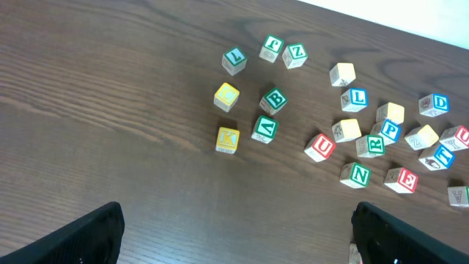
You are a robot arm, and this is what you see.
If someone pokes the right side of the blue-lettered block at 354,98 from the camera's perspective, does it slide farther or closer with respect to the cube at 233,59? Closer.
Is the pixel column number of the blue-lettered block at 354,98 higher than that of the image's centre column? Yes.
